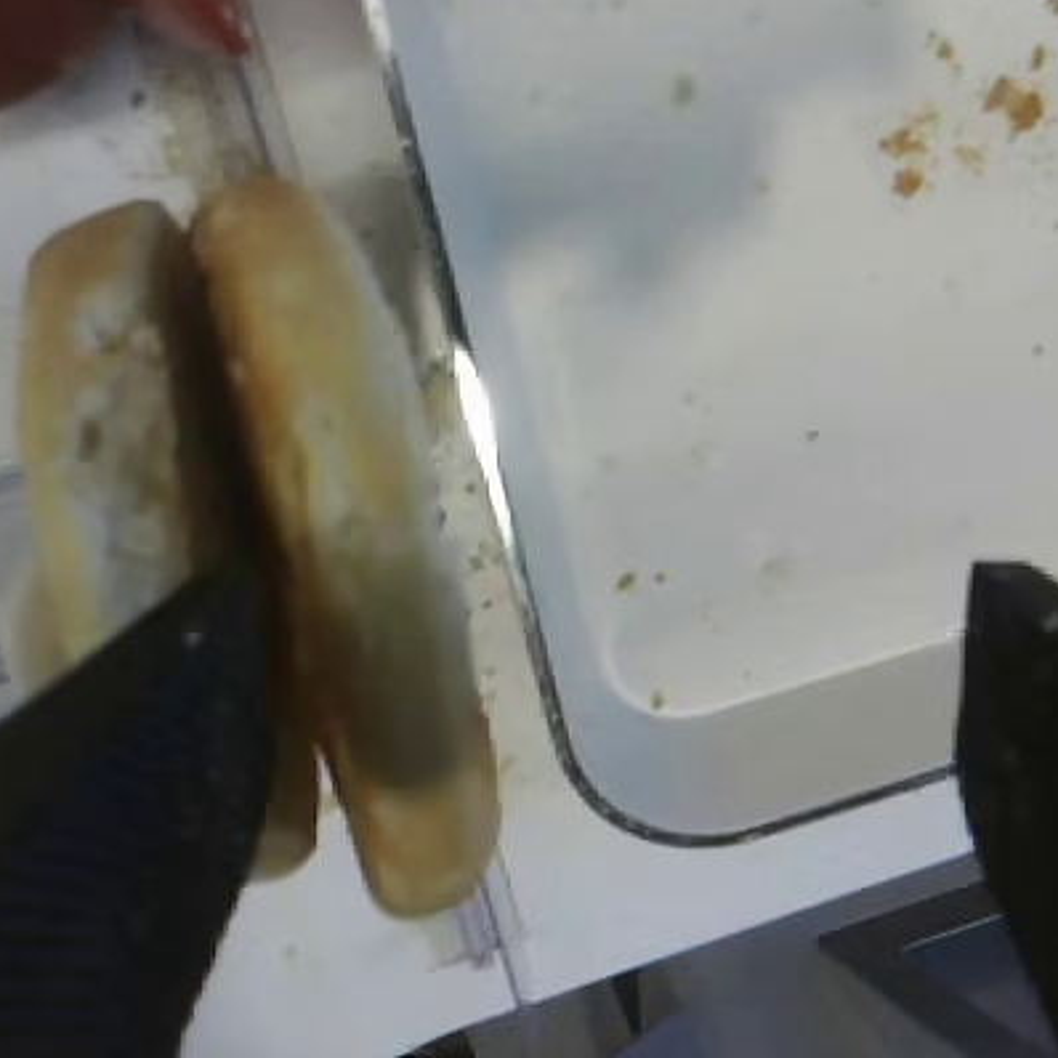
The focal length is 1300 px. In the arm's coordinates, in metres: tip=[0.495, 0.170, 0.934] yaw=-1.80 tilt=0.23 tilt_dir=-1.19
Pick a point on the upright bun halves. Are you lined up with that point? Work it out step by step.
Upright bun halves: at (328, 530)
Going straight down, the gripper lands at: (492, 381)
Error right in the picture ≈ -0.026 m
Error up in the picture ≈ 0.011 m (measured parallel to the ground, though from here the point appears below the landing spot)
Picture right, in the arm's axes = (cos(yaw), sin(yaw)) = (cos(-1.80), sin(-1.80)) = (-0.227, -0.974)
Picture up, in the arm's axes = (-sin(yaw), cos(yaw)) = (0.974, -0.227)
Move = error right · picture right + error up · picture up = -0.026 · (-0.227, -0.974) + 0.011 · (0.974, -0.227) = (0.017, 0.023) m
Target = tip + move = (0.495, 0.170) + (0.017, 0.023) = (0.512, 0.193) m
Distance to move = √(0.017² + 0.023²) = 0.029 m
Lined up (within 0.02 m)? 0.029 ≥ 0.02, so no
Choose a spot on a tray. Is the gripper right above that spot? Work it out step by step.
Tray: at (820, 742)
Going straight down, the gripper lands at: (492, 381)
Error right in the picture ≈ 0.057 m
Error up in the picture ≈ -0.069 m
Picture right, in the arm's axes = (cos(yaw), sin(yaw)) = (cos(-1.80), sin(-1.80)) = (-0.227, -0.974)
Picture up, in the arm's axes = (-sin(yaw), cos(yaw)) = (0.974, -0.227)
Move = error right · picture right + error up · picture up = 0.057 · (-0.227, -0.974) + (-0.069) · (0.974, -0.227) = (-0.080, -0.040) m
Target = tip + move = (0.495, 0.170) + (-0.080, -0.040) = (0.415, 0.130) m
Distance to move = √((-0.080)² + (-0.040)²) = 0.089 m
Lined up (within 0.02 m)? 0.089 ≥ 0.02, so no
